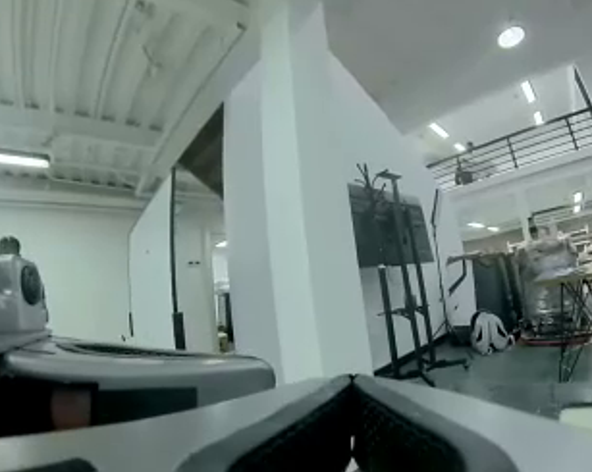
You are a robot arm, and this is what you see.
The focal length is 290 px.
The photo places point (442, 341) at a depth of 2.89 m.
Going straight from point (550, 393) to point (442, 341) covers 2.80 m.
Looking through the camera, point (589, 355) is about 1.46 m away.
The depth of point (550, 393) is 0.44 m.
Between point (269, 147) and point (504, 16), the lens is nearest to point (269, 147).
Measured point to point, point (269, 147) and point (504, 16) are 6.04 m apart.
